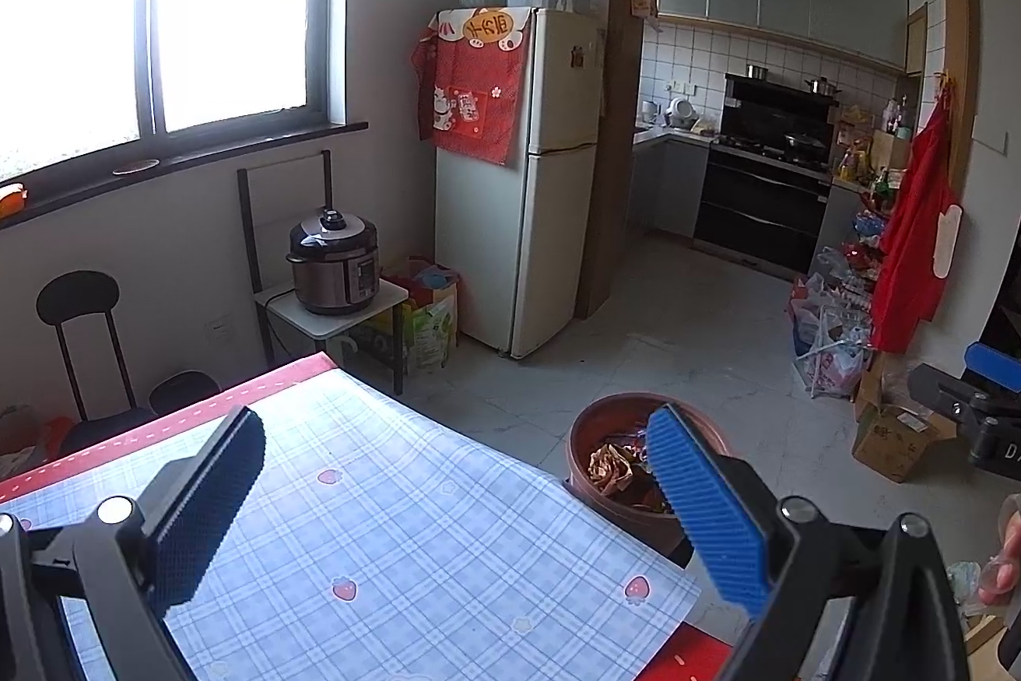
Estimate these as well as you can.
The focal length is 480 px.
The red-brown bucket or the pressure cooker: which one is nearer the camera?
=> red-brown bucket
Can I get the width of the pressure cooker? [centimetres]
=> 27.9
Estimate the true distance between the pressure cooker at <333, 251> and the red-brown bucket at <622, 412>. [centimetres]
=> 93.1
